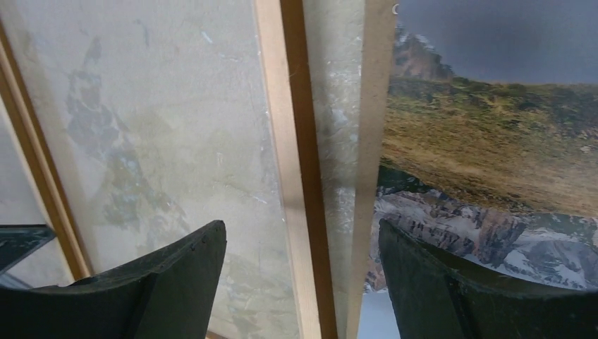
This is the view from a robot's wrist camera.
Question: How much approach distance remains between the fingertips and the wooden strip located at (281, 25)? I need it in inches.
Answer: 2.2in

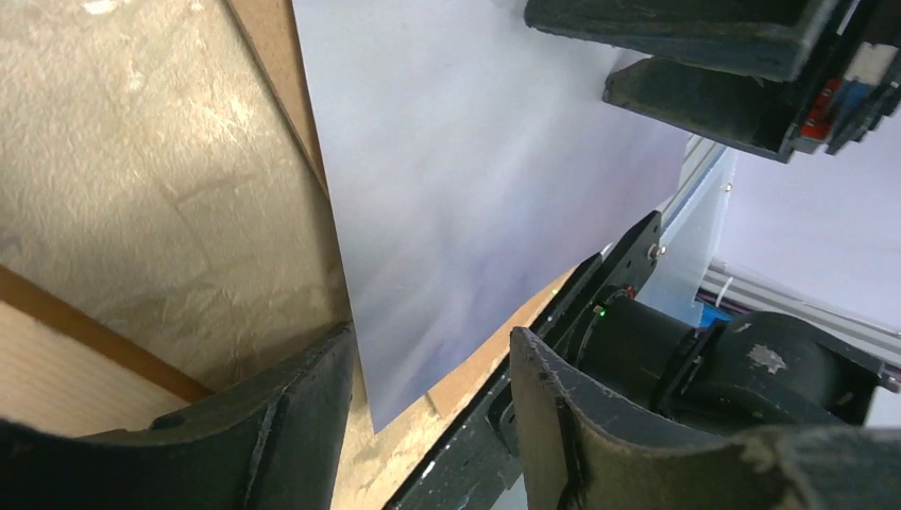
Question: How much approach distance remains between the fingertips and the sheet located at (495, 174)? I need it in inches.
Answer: 2.5in

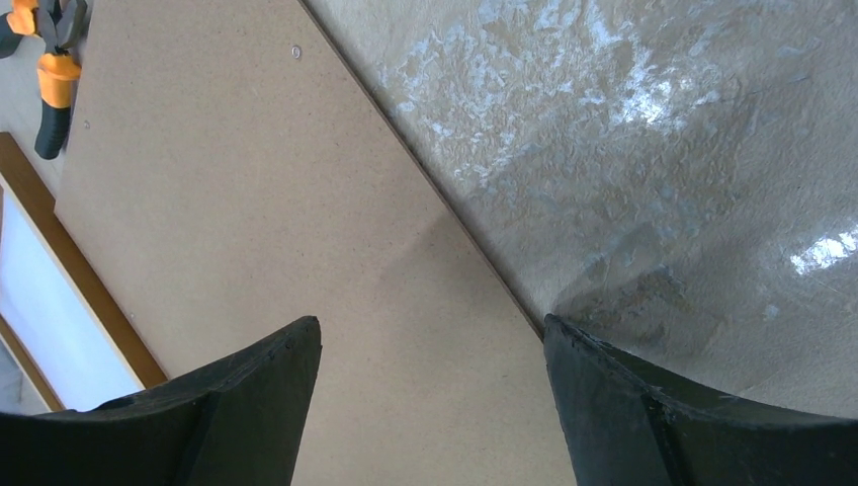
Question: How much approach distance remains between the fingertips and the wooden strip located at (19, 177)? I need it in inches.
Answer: 7.4in

